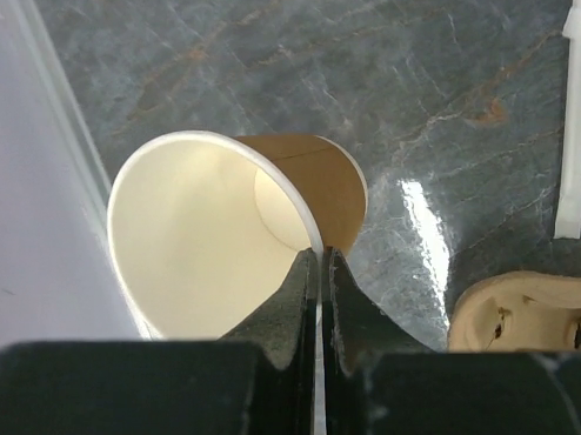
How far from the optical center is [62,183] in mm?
369

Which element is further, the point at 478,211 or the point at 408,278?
the point at 408,278

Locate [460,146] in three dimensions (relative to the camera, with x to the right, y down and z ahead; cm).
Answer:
(9.8, -4.1, 25.7)

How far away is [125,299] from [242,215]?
239 mm

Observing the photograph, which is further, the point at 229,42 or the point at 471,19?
the point at 229,42

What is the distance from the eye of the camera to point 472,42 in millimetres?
239

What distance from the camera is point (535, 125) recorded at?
0.241m

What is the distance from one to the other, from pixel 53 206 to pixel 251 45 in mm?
207

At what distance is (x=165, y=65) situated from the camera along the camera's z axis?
0.302m

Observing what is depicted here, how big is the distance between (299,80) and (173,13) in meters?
0.092

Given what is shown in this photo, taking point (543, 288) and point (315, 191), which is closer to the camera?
point (315, 191)

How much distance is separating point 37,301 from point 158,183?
0.776ft

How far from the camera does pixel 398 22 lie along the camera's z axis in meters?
0.249

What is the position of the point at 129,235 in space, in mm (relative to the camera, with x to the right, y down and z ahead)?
(-57, 6, 169)

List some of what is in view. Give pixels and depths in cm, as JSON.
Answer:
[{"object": "lidless cup", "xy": [196, 231], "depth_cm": 19.1}]

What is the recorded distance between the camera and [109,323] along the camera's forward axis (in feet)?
1.288

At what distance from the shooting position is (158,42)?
299mm

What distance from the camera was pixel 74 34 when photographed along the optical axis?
31.7cm
